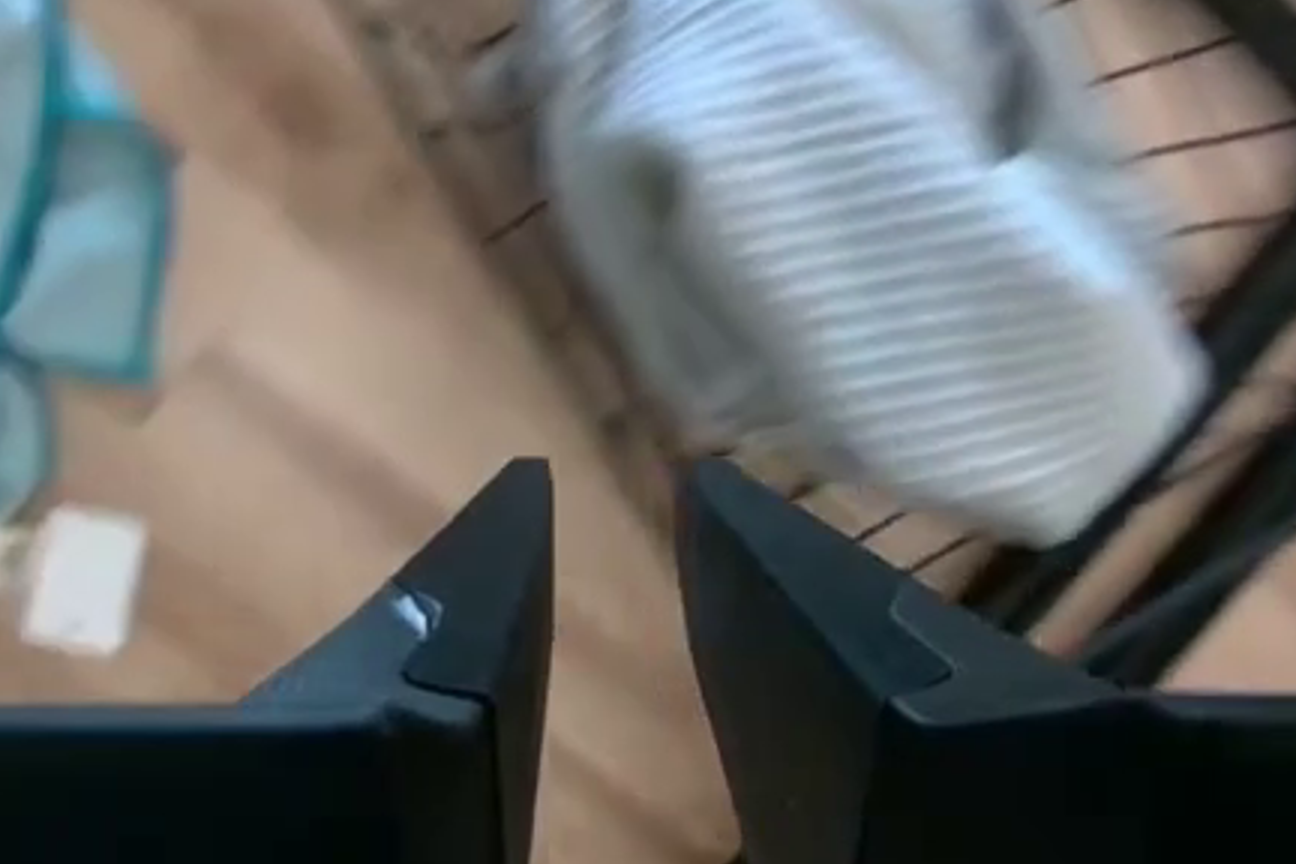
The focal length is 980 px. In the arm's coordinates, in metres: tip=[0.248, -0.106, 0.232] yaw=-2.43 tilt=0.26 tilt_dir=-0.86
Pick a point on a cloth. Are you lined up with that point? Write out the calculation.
Cloth: pixel (865, 232)
Where the gripper would land: (579, 328)
Gap right in the picture ≈ 0.071 m
Gap up in the picture ≈ 0.034 m
Picture right, in the arm's axes = (cos(yaw), sin(yaw)) = (cos(-2.43), sin(-2.43)) = (-0.757, -0.653)
Picture up, in the arm's axes = (-sin(yaw), cos(yaw)) = (0.653, -0.757)
Move = gap right × picture right + gap up × picture up = 0.071 × (-0.757, -0.653) + 0.034 × (0.653, -0.757) = (-0.032, -0.072) m
Goal = tip + move = (0.248, -0.106) + (-0.032, -0.072) = (0.216, -0.178) m
Distance to move = √((-0.032)² + (-0.072)²) = 0.079 m
Lined up (within 0.02 m)? 0.079 ≥ 0.02, so no
